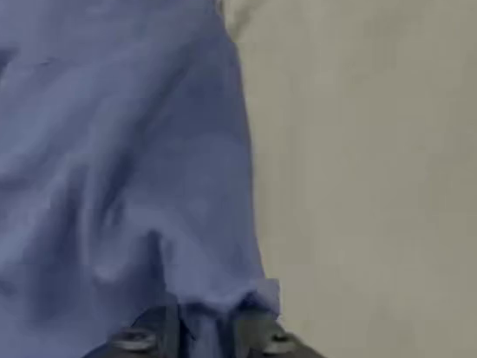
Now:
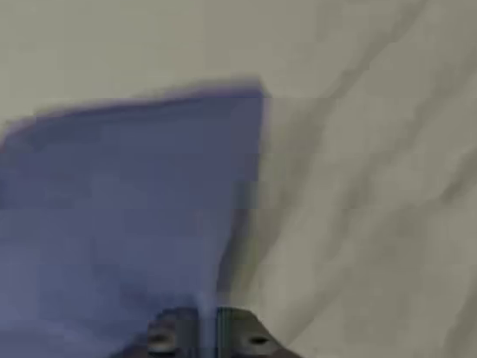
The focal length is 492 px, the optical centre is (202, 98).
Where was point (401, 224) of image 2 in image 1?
out of view
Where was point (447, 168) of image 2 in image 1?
out of view
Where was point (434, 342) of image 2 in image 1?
out of view
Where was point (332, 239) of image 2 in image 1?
out of view
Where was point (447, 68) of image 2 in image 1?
out of view
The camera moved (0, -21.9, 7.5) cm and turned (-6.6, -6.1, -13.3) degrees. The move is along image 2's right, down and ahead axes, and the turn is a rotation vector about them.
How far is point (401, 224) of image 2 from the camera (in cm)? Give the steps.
Match in image 1: out of view, so can't triangulate
Depth by eye ~ 22.0 cm
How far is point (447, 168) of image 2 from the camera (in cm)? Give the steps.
Match in image 1: out of view, so can't triangulate
Depth by eye ~ 23.5 cm
